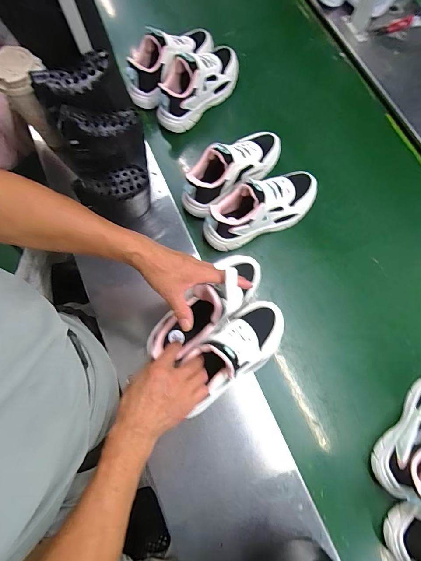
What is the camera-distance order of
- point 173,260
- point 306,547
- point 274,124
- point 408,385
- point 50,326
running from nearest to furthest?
point 50,326
point 173,260
point 306,547
point 408,385
point 274,124

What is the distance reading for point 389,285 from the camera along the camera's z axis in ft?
2.081

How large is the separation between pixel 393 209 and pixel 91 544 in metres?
0.757

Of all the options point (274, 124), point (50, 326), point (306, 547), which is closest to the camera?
point (50, 326)

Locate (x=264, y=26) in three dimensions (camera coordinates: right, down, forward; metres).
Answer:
(0.139, -0.648, 0.789)

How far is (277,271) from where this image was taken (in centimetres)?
64.2

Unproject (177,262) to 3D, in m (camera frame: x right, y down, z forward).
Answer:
(-0.047, -0.025, 0.435)

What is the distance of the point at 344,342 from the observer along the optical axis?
0.608 meters

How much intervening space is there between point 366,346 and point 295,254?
22.8 centimetres

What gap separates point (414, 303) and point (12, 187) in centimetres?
70.9

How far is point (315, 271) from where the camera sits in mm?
646

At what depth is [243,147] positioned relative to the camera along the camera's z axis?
659 mm

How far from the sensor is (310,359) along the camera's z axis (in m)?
0.601

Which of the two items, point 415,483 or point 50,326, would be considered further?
point 415,483

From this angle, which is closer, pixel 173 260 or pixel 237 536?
pixel 173 260

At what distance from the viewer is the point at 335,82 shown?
0.768 m

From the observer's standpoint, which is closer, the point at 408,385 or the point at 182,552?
the point at 182,552

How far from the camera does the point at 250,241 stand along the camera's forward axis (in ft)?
2.150

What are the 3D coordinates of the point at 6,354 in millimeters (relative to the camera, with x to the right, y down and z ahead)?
(-173, 63, 263)

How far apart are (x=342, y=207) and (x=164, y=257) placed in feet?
1.505

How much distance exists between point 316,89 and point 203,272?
0.638 metres

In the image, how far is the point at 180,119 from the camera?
28.32 inches

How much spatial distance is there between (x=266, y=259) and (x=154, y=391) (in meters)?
0.356
